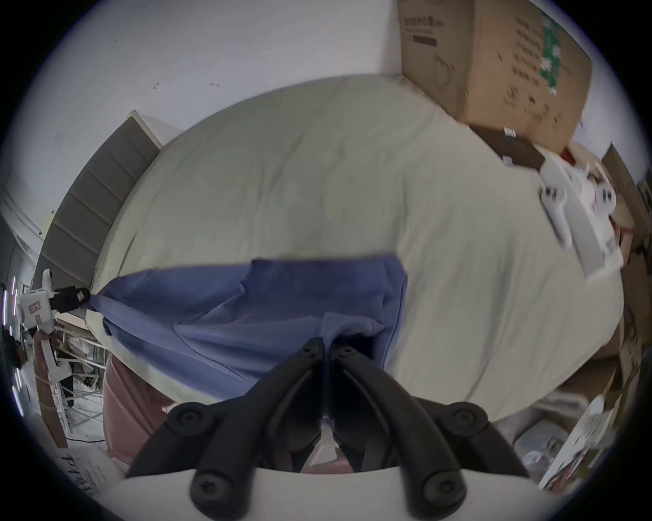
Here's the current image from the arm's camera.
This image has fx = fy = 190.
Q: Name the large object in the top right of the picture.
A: It is a brown cardboard box with printed markings and a strip of green tape.
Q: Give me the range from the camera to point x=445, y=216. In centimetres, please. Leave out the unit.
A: 22.2
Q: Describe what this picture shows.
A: A wrist-camera view shows black gripper fingers at a piece of blue-purple fabric on a pale bed-like surface, with another gripper at the fabric's left end and boxes and clutter around the edges.
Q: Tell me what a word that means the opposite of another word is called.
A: It is called an antonym.
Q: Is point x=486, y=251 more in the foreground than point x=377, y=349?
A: No
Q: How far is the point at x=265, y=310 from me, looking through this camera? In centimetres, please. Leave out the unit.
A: 18.5
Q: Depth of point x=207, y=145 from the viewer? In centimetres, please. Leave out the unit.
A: 49.0
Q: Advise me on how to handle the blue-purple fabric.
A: Grip it by its edges or corners and lift gently so it doesn't bunch up.
